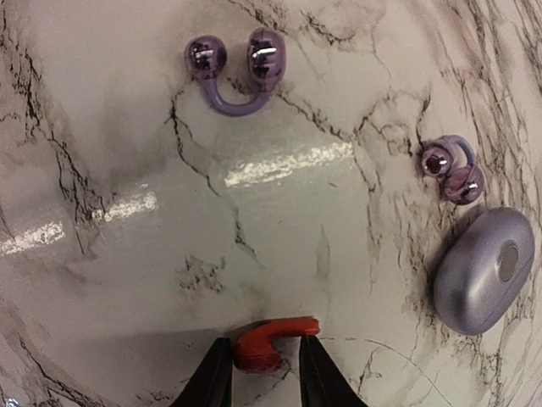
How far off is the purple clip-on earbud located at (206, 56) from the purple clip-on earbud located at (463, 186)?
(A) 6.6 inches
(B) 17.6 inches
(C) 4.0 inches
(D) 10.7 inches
C
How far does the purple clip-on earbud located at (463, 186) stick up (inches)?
0.6 inches.
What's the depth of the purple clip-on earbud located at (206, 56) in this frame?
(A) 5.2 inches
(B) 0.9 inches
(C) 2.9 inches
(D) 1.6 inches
C
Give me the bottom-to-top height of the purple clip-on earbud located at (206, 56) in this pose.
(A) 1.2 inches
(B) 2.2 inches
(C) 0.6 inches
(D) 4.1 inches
C
